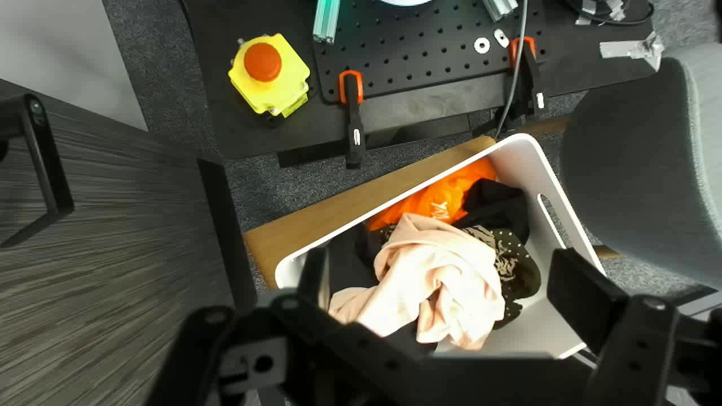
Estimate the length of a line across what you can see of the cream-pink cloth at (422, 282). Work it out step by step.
True span ≈ 18.2 cm
Endpoints: (374, 265), (504, 311)
Apparent span = √((504 - 374)² + (311 - 265)²) = 138 px
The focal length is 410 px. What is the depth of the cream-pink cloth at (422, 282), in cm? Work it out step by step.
Depth = focal length × true span / apparent span = 410 × 18.2 / 138 = 54.1 cm
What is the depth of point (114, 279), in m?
0.54
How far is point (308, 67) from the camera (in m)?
0.53
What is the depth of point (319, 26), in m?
0.51
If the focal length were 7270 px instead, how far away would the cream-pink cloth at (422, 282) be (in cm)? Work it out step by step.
Depth = focal length × true span / apparent span = 7270 × 18.2 / 138 = 958.8 cm
